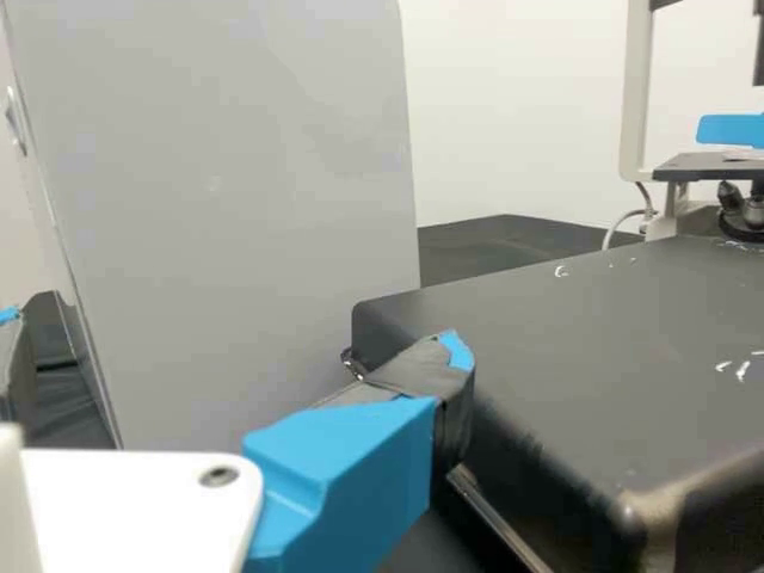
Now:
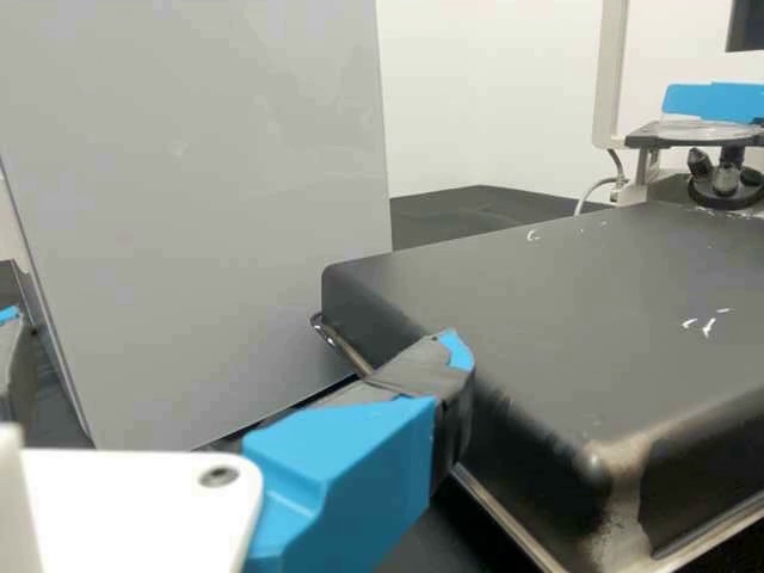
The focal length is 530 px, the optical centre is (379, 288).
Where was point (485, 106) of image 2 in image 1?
[510, 138]
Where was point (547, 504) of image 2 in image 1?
[581, 553]
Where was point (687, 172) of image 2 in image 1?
[717, 204]
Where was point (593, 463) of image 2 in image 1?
[628, 514]
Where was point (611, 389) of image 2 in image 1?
[644, 436]
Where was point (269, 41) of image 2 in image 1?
[303, 91]
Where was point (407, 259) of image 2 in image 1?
[436, 296]
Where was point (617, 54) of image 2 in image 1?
[643, 90]
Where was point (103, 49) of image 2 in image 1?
[151, 104]
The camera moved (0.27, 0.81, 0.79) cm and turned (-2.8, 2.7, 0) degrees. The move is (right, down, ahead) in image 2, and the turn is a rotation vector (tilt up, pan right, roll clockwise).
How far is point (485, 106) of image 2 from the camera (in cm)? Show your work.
In image 1: (510, 138)
Lens distortion: small
Corrected for the turn = (510, 138) rotated by (2.8, -2.7, 0) degrees = (486, 111)
Parallax in y = 111 − 106 = 5 px, too small to triangulate
Depth by eye ≈ 123.4 cm
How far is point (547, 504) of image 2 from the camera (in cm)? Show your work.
In image 1: (581, 553)
Lens distortion: small
Corrected for the turn = (581, 553) rotated by (2.8, -2.7, 0) degrees = (549, 517)
Parallax in y = 517 − 504 = 13 px
Pixels from centre = 517 − 288 = 229 px
Depth = (focal length × move down − pixels from centre × move ahead) ÷ parallax = (530 × 0.81 − 229 × 0.79) ÷ 13 = (429.3 − 180.91) ÷ 13 = 248.39 ÷ 13 = 19.1 cm
